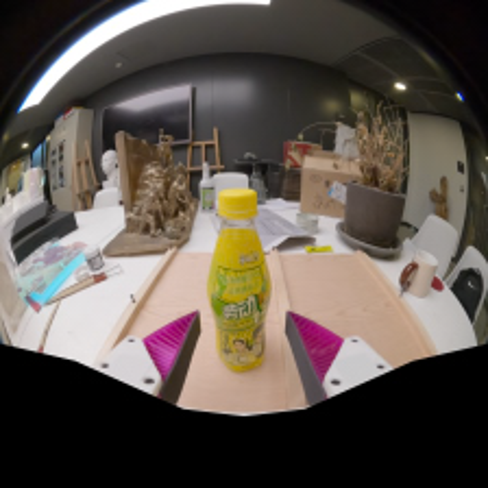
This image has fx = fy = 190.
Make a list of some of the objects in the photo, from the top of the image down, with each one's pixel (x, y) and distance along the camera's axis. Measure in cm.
black television: [168, 110]; 190.0 cm
wooden easel: [214, 142]; 216.1 cm
white bust sculpture: [110, 160]; 187.1 cm
cardboard box: [319, 175]; 77.9 cm
white chair: [107, 197]; 146.7 cm
bronze sculpture: [160, 205]; 52.7 cm
gray plant pot: [373, 216]; 46.4 cm
small glass jar: [306, 221]; 63.3 cm
small glass jar: [92, 253]; 40.5 cm
yellow plastic bottle: [238, 290]; 15.5 cm

